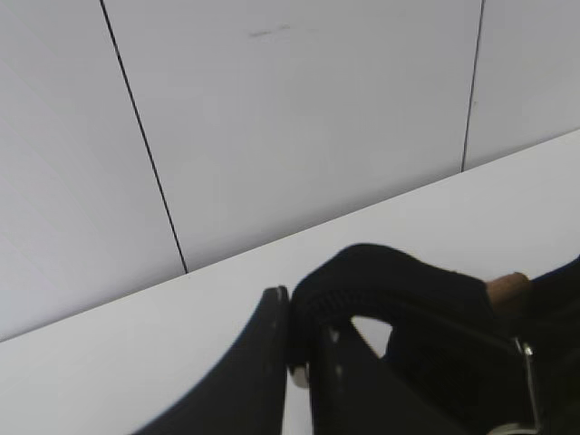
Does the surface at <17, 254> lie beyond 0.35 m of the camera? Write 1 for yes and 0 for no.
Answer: 1
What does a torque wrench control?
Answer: How tightly a bolt is turned
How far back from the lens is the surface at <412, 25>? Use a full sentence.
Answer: The distance from the camera to the surface at <412, 25> comes out to 0.489 m.
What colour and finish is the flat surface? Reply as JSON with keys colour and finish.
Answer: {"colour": "white", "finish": "smooth"}
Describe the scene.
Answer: A plain white surface runs along a pale wall with dark vertical seams. A black, blurry shape with a few metallic parts and a brownish piece reaches in from the lower right. The rest of the surface looks empty.
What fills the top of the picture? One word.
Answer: Wall
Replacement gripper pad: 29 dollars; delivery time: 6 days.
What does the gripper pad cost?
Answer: The replacement gripper pad costs 29 dollars.
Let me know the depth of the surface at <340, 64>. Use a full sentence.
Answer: The range from the camera to the surface at <340, 64> is 0.478 m.
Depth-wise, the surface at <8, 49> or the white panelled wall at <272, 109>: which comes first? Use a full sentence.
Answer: Of the white panelled wall at <272, 109> and the surface at <8, 49>, the one nearer the lens is the surface at <8, 49>.
